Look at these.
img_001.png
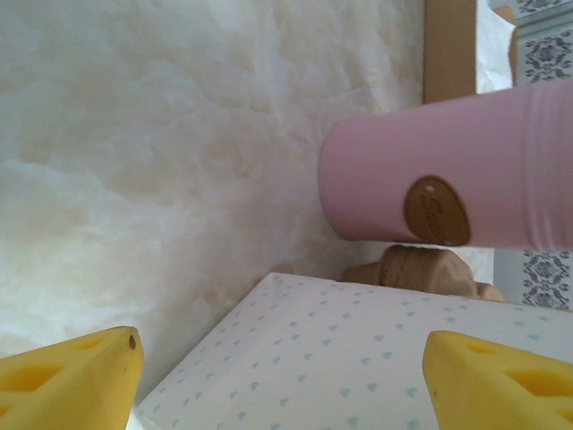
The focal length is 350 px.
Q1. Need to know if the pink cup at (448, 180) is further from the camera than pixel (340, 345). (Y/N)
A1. Y.

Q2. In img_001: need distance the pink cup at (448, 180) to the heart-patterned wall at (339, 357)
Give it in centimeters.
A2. 12.8

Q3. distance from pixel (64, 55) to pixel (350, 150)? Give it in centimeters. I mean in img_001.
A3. 18.1

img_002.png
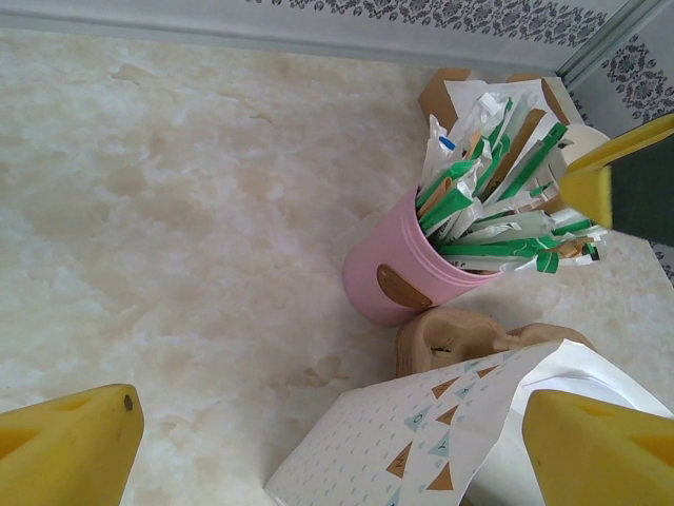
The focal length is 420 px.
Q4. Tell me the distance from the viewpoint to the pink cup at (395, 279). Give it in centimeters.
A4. 36.5

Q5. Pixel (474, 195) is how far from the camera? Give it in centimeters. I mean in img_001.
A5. 20.0

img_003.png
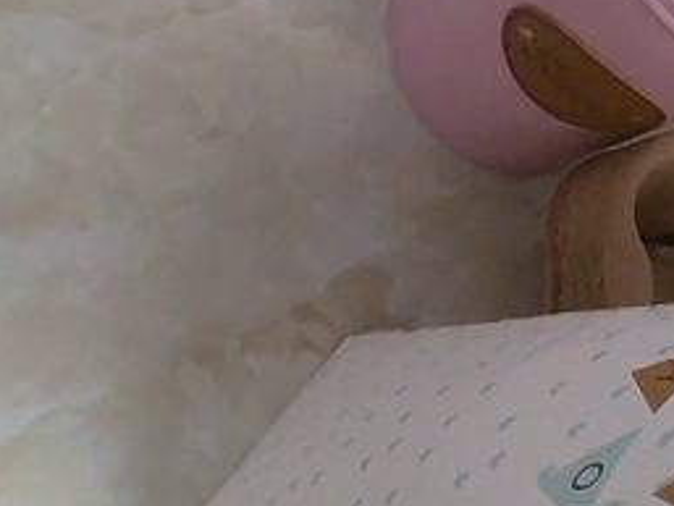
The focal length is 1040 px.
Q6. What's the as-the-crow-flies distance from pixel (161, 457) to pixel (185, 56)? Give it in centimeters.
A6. 13.4

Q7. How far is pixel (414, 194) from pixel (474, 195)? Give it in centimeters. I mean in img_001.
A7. 3.5

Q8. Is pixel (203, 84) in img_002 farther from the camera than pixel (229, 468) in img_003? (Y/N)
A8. Y.

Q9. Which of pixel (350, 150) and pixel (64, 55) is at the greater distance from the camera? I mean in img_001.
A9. pixel (350, 150)

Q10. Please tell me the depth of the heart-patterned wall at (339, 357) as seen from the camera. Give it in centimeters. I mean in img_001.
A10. 13.8

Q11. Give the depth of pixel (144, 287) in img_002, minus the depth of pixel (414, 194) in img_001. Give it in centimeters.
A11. 16.1

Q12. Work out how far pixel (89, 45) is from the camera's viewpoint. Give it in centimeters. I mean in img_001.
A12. 15.5

